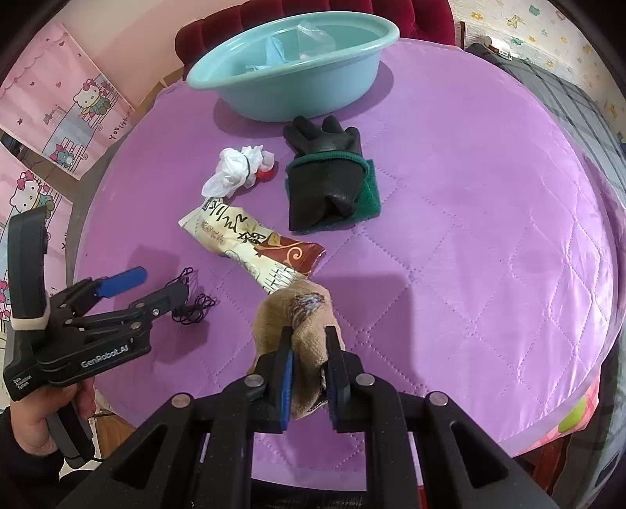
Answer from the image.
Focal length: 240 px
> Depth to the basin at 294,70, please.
About 147mm.
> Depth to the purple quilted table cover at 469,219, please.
About 167mm.
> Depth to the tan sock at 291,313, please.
About 114mm.
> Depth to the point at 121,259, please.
About 249mm.
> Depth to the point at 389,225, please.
About 185mm.
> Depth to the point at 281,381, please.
About 75mm.
